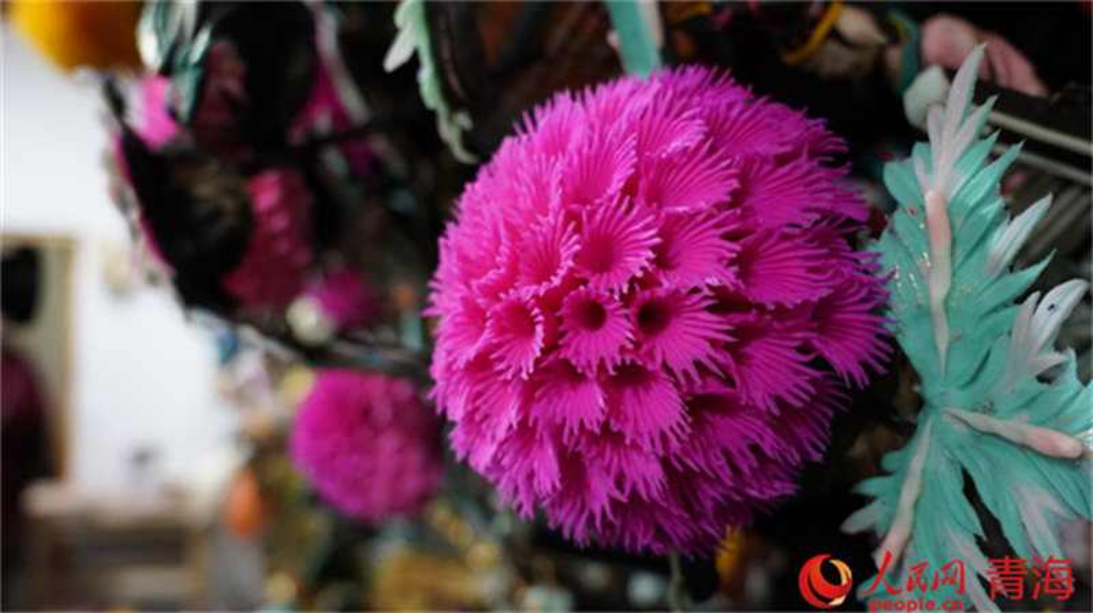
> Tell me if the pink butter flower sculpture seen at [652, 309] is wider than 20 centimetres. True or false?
false
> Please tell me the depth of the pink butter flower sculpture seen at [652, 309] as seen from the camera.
28.9 centimetres
